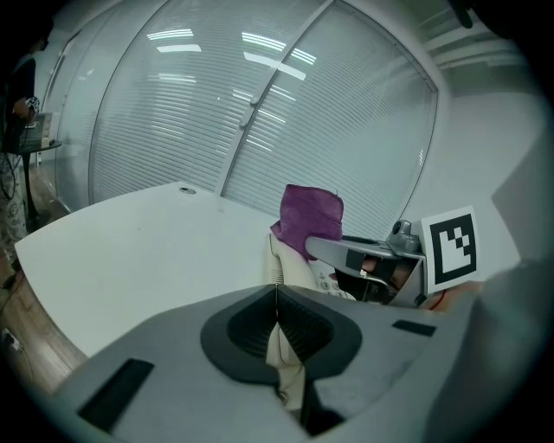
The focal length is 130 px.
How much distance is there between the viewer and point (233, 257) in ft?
0.85

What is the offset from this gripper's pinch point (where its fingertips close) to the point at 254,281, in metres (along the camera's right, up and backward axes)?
(-0.050, -0.061, -0.115)

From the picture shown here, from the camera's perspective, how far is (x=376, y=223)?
2.369ft

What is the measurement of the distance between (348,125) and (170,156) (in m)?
0.85

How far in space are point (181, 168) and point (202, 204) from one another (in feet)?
0.90

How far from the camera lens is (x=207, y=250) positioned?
24.1 centimetres

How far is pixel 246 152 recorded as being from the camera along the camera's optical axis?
1.728 ft

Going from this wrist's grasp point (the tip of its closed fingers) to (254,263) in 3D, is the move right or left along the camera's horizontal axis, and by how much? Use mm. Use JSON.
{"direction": "left", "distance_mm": 60}

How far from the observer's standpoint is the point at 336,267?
0.435 feet

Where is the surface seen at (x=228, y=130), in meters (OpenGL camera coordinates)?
(-0.206, 0.378, -0.467)

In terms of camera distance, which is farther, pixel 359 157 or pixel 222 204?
pixel 359 157

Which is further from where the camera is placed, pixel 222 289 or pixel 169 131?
pixel 169 131

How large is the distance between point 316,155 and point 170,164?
689 mm

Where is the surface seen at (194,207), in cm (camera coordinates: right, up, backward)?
(-26.4, 4.0, -37.1)

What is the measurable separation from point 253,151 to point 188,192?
1.046 ft

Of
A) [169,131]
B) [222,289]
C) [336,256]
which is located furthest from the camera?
[169,131]

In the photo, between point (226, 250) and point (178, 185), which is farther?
point (178, 185)

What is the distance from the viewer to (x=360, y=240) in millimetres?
167

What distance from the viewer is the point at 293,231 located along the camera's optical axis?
0.18 meters

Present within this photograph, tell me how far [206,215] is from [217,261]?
195mm

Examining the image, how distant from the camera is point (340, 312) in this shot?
6.2 cm

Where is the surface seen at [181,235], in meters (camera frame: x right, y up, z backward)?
(-0.204, -0.034, -0.238)

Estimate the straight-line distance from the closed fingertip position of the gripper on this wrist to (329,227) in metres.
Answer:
0.09

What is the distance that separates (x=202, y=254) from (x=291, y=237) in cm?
17.4

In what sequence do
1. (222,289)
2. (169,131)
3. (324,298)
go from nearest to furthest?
(324,298) → (222,289) → (169,131)

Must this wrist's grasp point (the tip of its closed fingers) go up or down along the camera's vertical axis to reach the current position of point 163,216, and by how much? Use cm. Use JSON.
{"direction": "up", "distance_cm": 6.1}

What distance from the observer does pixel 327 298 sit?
7.7cm
